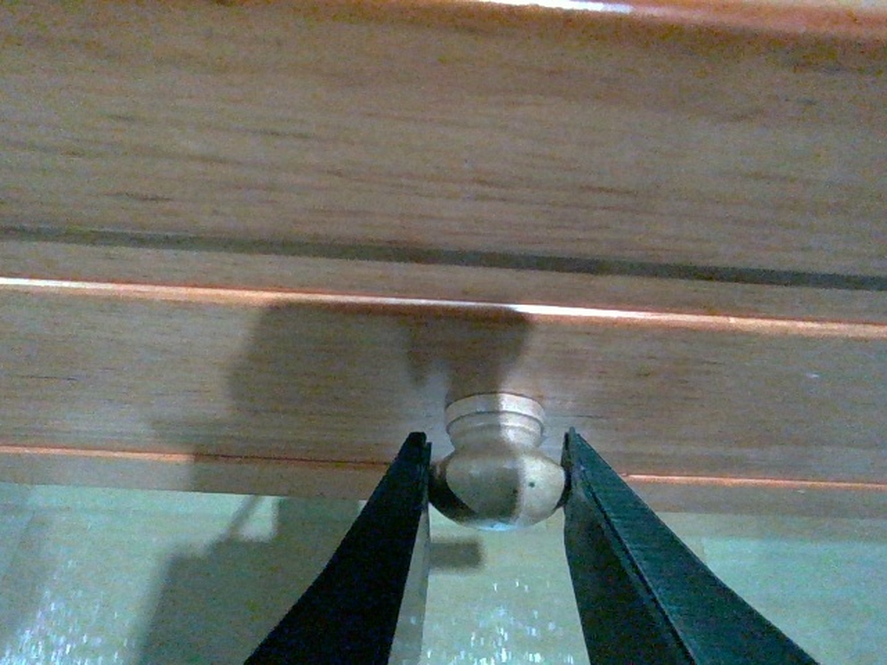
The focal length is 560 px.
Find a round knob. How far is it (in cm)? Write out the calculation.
Position in the image: (496, 482)
Opposite edges: (496, 530), (504, 390)
Size in the image = √((504 − 496)² + (530 − 390)²) = 140 px
Real size ≈ 2.3 cm
Depth = focal length × real size / size in the image = 560 × 2.3 / 140 = 9.2 cm
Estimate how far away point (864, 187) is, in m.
0.060
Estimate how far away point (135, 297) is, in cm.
7.5
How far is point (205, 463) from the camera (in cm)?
13.7
